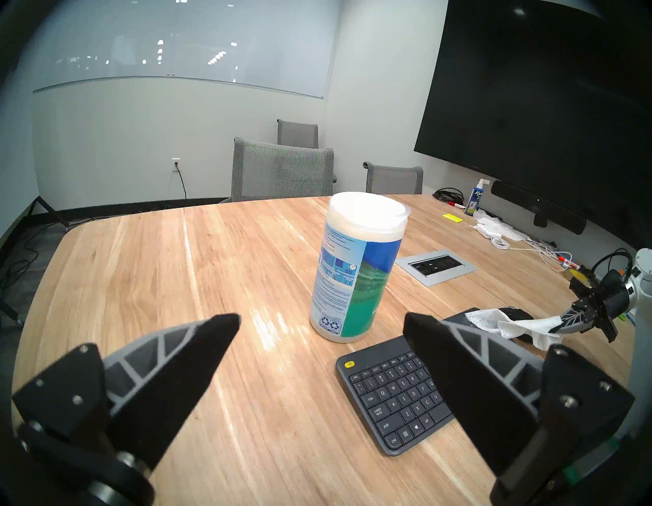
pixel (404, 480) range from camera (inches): 8.8
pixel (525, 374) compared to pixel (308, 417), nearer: pixel (525, 374)
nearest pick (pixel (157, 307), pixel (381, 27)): pixel (157, 307)
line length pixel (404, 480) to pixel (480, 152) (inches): 55.8
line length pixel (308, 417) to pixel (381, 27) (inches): 97.6
